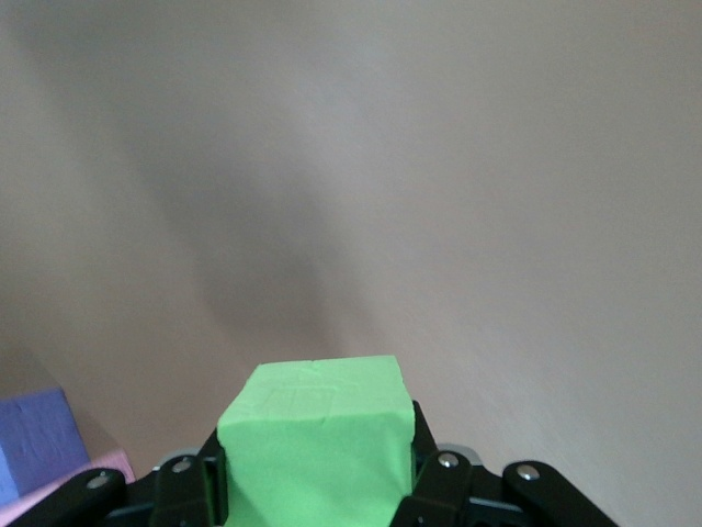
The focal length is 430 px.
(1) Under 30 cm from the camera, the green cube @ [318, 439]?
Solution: yes
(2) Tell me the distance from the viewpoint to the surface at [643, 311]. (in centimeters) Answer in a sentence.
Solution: The surface at [643, 311] is at a depth of 27.9 cm.
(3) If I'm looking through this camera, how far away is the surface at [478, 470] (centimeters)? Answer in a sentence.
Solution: The surface at [478, 470] lies at roughly 11.6 cm from the camera.
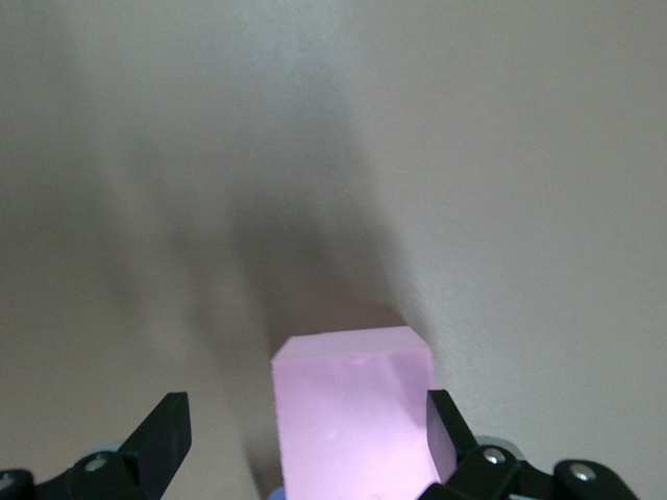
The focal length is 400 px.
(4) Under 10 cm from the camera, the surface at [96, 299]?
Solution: no
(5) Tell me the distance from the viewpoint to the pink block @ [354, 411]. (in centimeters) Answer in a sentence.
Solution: The pink block @ [354, 411] is at a depth of 15.3 cm.
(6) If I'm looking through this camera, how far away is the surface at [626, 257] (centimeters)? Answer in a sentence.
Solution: The surface at [626, 257] lies at roughly 21.0 cm from the camera.
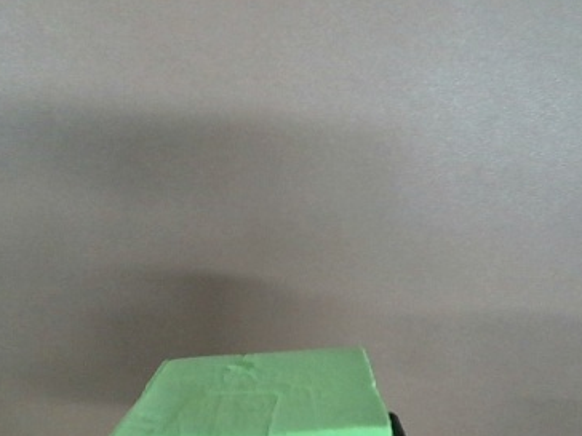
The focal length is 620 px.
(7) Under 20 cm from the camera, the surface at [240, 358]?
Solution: yes
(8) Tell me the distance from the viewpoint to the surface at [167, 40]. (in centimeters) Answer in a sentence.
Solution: The surface at [167, 40] is at a depth of 26.8 cm.
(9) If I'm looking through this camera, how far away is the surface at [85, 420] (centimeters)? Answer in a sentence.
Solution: The surface at [85, 420] lies at roughly 29.8 cm from the camera.
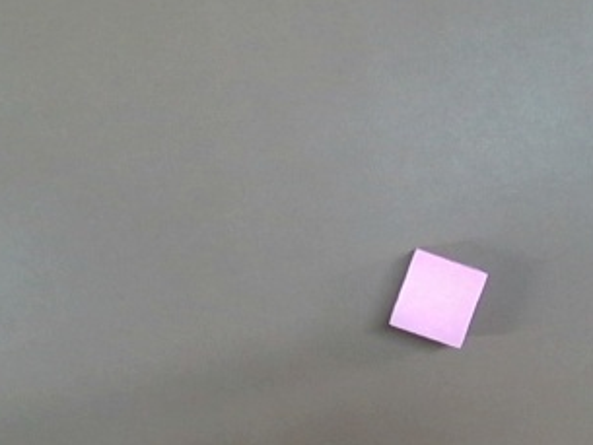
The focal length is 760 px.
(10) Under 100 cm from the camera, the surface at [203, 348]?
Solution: yes
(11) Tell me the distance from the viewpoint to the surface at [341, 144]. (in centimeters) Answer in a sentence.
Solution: The surface at [341, 144] is at a depth of 64.1 cm.
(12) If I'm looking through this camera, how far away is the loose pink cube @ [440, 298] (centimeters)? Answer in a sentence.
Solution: The loose pink cube @ [440, 298] lies at roughly 57.3 cm from the camera.
